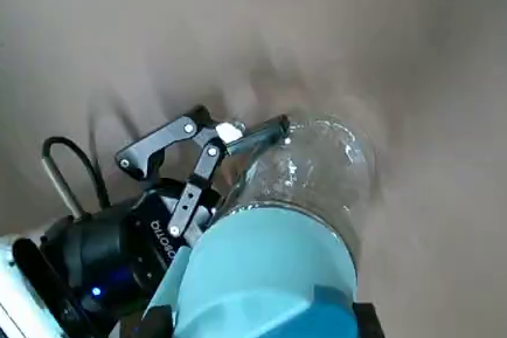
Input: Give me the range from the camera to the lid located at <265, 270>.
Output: ~14.1 cm.
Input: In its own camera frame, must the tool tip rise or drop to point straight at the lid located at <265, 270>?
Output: Up.
